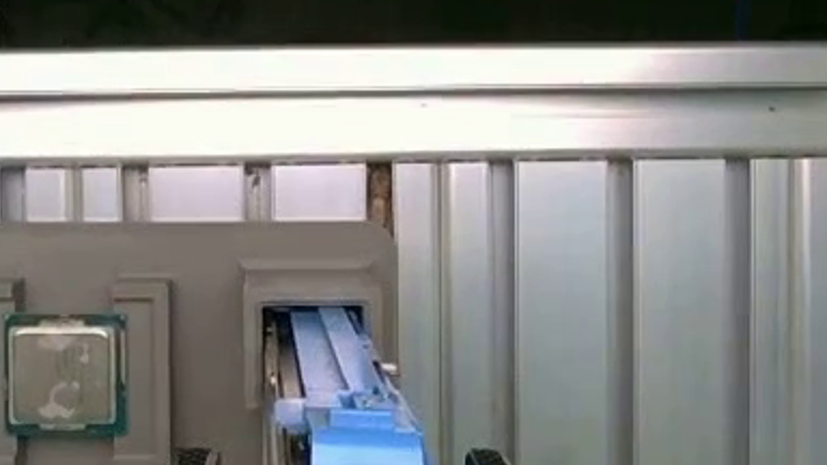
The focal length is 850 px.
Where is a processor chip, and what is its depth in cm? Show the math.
Location: (67, 390)
Edges: (7, 375), (123, 375)
Apparent span = 123 - 7 = 116 px
Physical span: about 3.5 cm
Distance = focal length * physical span / apparent span = 850 * 3.5 / 116 = 25.6 cm
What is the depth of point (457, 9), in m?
1.127
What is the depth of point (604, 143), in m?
0.282
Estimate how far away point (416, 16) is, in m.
1.125
